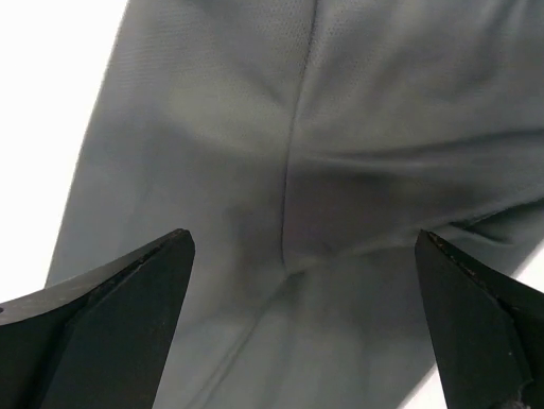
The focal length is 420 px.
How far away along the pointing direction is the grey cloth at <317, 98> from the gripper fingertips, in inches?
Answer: I'd say 2 inches.
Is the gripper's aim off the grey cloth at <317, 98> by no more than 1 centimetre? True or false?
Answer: False.
